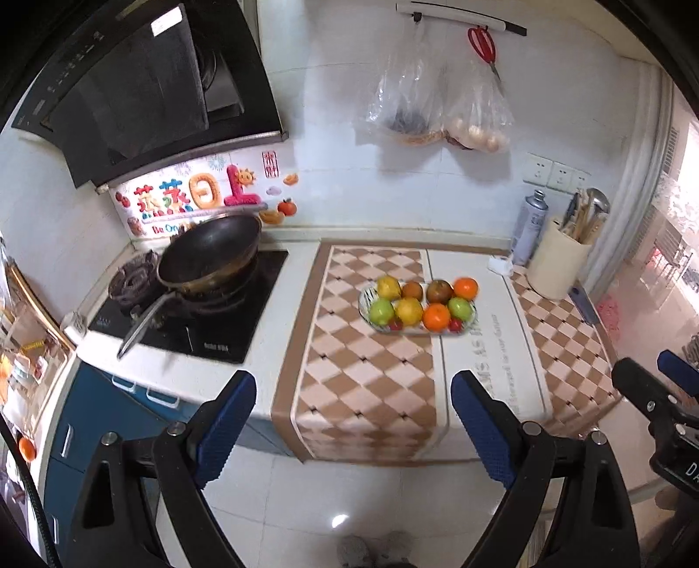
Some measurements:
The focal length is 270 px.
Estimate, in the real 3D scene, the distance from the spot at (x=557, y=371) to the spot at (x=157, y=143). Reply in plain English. Somewhere around 42.1 in.
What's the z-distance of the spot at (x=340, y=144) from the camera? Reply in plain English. Roughly 24.6 in.
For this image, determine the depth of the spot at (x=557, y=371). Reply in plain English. Its depth is about 18.5 in.
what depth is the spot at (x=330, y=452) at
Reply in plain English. Depth: 22.8 in.
